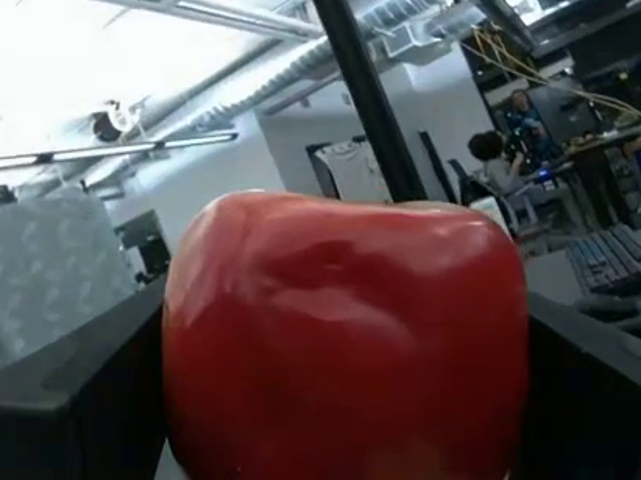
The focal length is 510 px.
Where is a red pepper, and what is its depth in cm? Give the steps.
Pixel: (343, 349)
Opposite edges: (164, 336), (526, 336)
Apparent span = 526 − 164 = 362 px
Actual span ≈ 5.6 cm
Depth = focal length × actual span ÷ apparent span = 510 × 5.6 ÷ 362 = 7.9 cm
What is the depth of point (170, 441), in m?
0.079
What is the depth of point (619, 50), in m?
4.432
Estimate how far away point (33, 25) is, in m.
3.346
